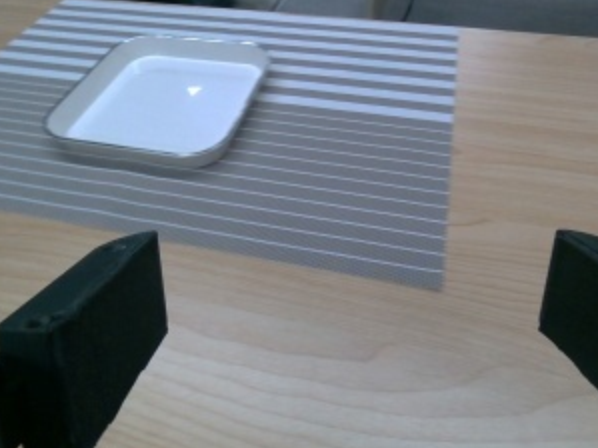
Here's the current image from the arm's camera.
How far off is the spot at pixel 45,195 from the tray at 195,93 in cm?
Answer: 14.4
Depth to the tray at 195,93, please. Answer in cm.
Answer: 37.7
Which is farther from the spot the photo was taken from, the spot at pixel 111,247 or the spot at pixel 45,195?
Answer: spot at pixel 45,195
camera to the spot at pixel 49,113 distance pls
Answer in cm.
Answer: 34.4
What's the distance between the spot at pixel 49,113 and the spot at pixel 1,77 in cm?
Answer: 12.6
